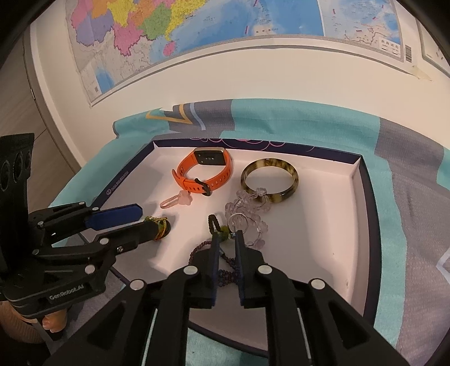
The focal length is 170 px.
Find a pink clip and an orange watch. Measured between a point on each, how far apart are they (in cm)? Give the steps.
Pink clip: pixel (183, 197), depth ≈ 18.2 cm
Orange watch: pixel (202, 155), depth ≈ 21.1 cm
Offset in the image plane ≈ 5.5 cm
Depth offset = 21.1 - 18.2 = 2.9 cm
Total distance = √(offset in the image plane² + depth offset²) = √(5.5² + 2.9²) = 6.2 cm
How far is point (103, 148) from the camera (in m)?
0.420
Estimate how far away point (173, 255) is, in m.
0.144
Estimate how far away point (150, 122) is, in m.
0.380
